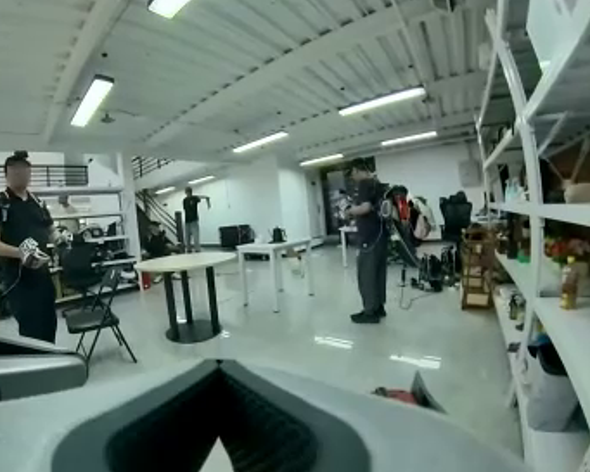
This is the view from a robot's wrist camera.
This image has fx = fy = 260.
Q: What's the depth of the point at <429, 101> in this frame?
A: 11.4 ft
Q: Let me know the depth of the point at <281, 45>.
A: 7.9 ft
Q: How far away does the point at <97, 249> sit from the point where this was shot?
A: 10.8 ft
